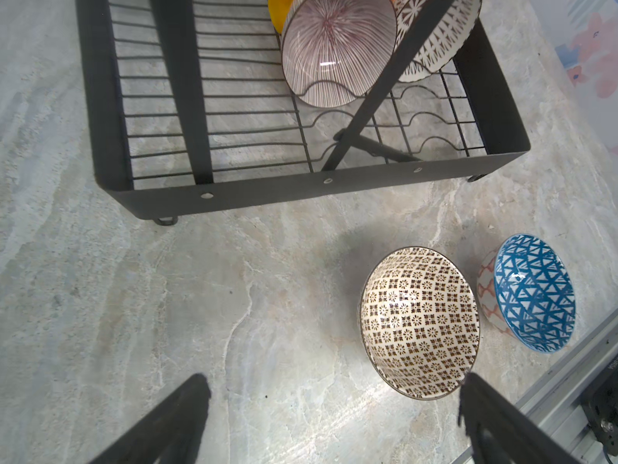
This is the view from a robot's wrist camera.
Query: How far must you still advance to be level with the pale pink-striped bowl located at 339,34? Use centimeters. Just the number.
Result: 27.8
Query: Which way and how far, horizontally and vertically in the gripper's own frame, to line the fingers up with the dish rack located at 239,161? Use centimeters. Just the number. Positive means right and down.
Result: -9.3, -3.5
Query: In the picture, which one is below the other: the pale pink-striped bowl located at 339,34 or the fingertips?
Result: the fingertips
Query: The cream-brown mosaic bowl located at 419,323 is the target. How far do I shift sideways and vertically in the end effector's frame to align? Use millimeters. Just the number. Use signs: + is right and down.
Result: 92, 109
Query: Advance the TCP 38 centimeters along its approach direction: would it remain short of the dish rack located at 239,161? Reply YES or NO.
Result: NO
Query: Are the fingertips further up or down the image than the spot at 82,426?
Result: up
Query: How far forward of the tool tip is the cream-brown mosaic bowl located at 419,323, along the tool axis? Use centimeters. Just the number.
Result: 14.4
